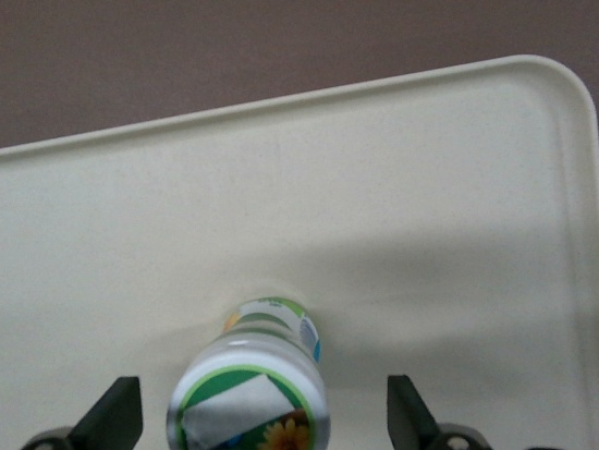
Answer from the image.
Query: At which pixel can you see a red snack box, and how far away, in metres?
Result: no red snack box in view
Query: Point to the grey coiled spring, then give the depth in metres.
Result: no grey coiled spring visible
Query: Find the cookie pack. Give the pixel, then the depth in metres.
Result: not found
